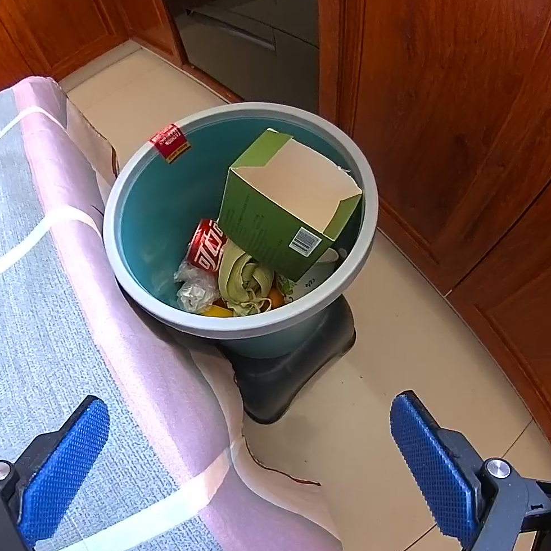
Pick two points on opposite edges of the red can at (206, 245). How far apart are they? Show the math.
True size ≈ 5.2 cm
Endpoints: (200, 267), (214, 221)
Size in the image = √((214 − 200)² + (267 − 221)²) = 48 px
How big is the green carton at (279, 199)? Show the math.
True size ≈ 9.3 cm
Endpoints: (230, 167), (336, 238)
Size in the image = √((336 − 230)² + (238 − 167)²) = 128 px
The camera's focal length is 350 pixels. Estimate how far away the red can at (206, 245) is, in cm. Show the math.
Depth = focal length × true size / size in the image = 350 × 5.2 / 48 = 37.9 cm
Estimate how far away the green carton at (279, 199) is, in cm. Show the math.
Depth = focal length × true size / size in the image = 350 × 9.3 / 128 = 25.4 cm
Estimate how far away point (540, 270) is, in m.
0.32
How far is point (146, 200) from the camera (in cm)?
32.9
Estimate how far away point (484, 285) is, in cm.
43.9
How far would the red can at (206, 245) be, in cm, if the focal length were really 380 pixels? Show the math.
Depth = focal length × true size / size in the image = 380 × 5.2 / 48 = 41.2 cm
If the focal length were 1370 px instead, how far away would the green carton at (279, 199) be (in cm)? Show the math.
Depth = focal length × true size / size in the image = 1370 × 9.3 / 128 = 99.5 cm
